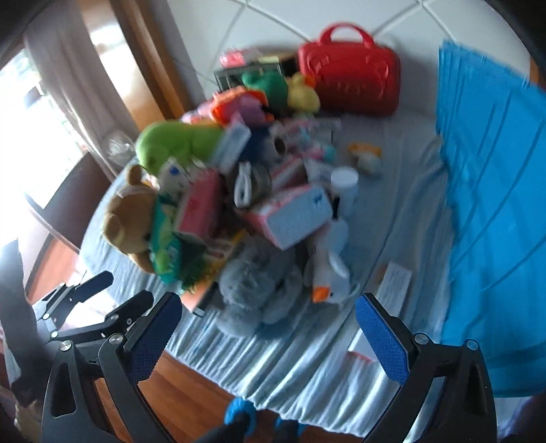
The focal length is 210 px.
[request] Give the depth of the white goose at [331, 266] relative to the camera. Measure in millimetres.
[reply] roughly 257 mm
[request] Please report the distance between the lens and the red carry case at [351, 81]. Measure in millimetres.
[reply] roughly 432 mm
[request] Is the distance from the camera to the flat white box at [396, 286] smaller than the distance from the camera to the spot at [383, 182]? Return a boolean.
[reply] true
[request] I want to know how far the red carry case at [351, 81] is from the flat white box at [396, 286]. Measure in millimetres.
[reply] roughly 519 mm
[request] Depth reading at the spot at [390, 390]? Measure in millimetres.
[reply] roughly 188 mm
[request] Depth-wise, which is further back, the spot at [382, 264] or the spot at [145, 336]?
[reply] the spot at [382, 264]
